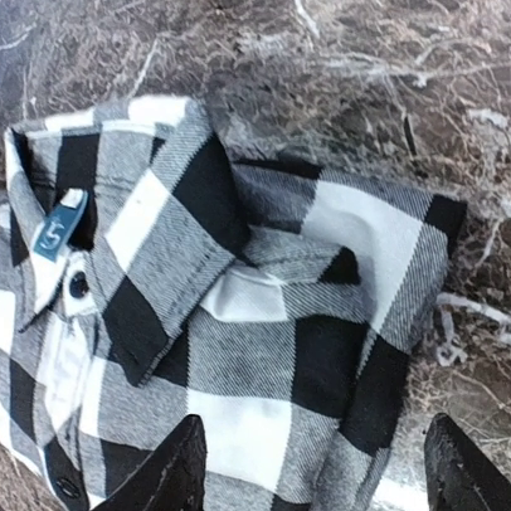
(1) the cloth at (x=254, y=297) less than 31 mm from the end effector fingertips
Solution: No.
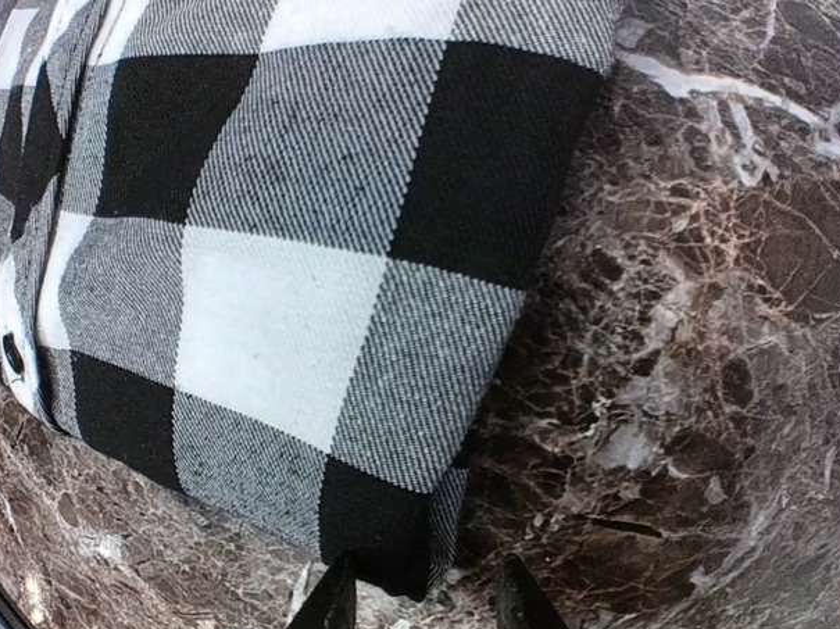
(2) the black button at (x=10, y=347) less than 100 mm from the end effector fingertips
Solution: No.
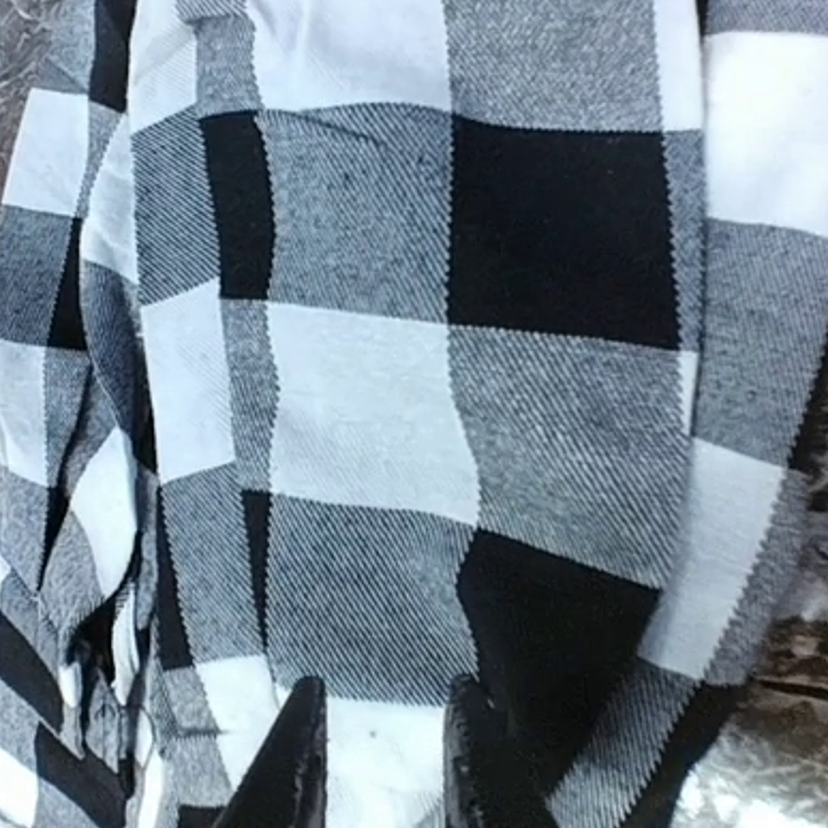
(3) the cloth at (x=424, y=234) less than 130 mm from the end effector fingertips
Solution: Yes.
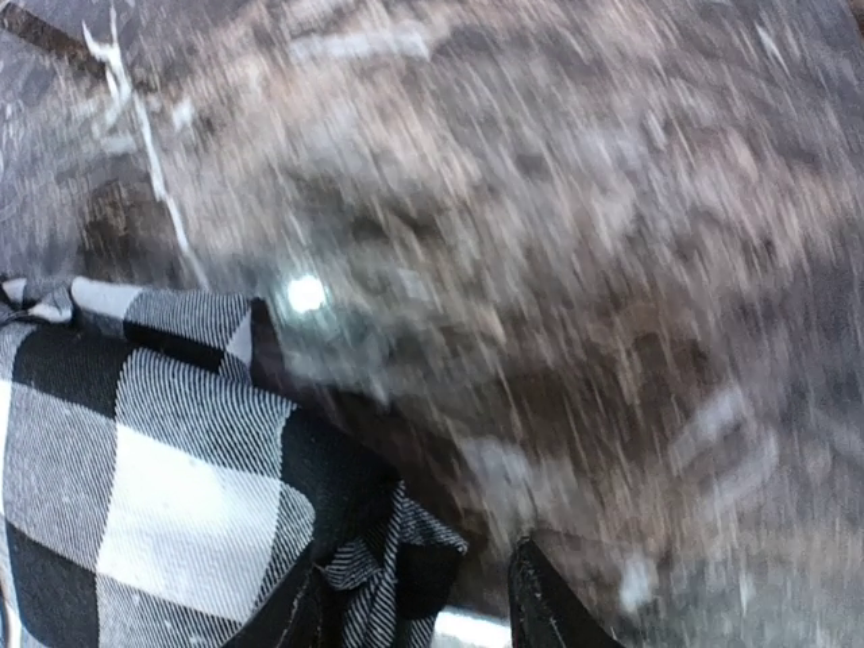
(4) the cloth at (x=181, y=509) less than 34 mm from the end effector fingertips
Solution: No.
